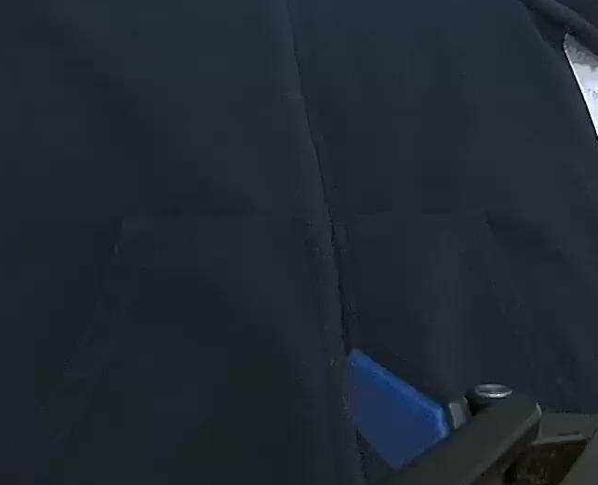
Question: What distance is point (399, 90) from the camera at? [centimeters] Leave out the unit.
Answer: 46.5

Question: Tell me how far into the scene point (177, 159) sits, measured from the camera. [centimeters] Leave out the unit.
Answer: 39.3

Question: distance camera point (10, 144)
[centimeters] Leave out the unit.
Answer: 36.2

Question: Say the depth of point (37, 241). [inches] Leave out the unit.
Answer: 13.7

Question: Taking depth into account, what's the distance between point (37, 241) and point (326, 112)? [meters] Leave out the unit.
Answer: 0.198

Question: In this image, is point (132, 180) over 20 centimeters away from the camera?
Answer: yes

